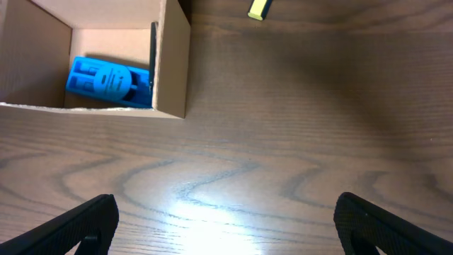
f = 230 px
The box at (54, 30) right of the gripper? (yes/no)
no
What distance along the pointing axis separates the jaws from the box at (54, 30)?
about 26.9 centimetres
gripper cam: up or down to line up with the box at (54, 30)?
up
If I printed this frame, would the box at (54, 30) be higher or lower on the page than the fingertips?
higher
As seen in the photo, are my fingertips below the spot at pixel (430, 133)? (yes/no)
yes
